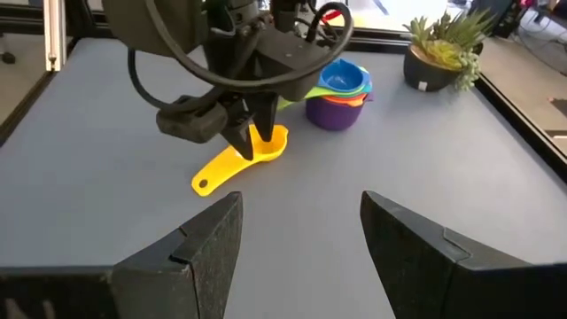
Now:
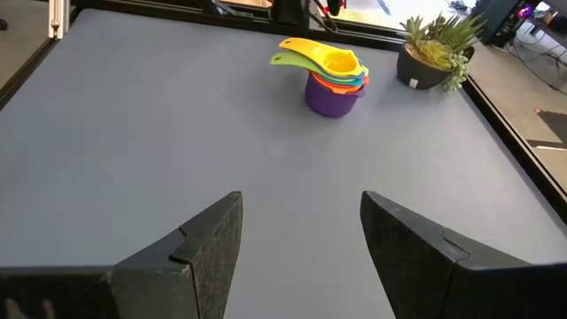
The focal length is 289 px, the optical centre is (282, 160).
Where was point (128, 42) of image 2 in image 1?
[125, 68]
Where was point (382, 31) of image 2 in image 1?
[385, 34]
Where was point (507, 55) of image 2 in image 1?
[513, 45]
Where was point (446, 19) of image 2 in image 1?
[451, 17]
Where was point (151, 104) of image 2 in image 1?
[151, 131]
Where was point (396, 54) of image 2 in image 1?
[402, 57]
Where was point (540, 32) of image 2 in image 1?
[545, 19]
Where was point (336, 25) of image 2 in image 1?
[336, 32]
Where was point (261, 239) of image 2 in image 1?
[275, 271]
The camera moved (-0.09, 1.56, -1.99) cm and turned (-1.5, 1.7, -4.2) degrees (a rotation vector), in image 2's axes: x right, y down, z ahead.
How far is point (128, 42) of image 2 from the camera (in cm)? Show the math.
Match in image 1: (125, 68)
Lens distortion: small
Corrected for the turn = (125, 68) rotated by (1.5, -1.7, 4.2) degrees = (120, 46)
Shift in x = 120 - 128 = -8 px, too small to triangulate
Depth ≈ 47.6 cm
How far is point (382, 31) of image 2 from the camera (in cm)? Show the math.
Match in image 1: (385, 34)
Lens distortion: small
Corrected for the turn = (385, 34) rotated by (1.5, -1.7, 4.2) degrees = (386, 34)
Shift in x = 386 - 382 = 4 px, too small to triangulate
Depth ≈ 62.9 cm
